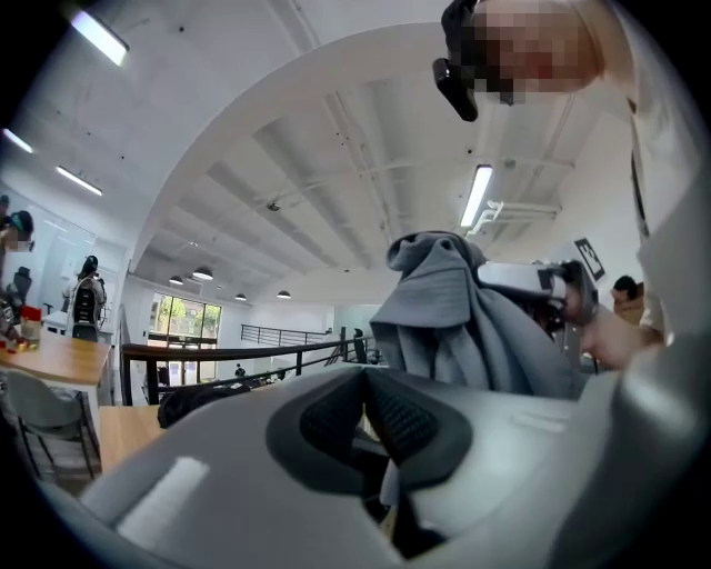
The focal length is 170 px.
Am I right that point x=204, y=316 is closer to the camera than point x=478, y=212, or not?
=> no
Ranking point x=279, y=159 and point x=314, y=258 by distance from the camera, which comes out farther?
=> point x=314, y=258
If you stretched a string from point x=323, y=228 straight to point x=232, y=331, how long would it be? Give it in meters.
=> 6.29
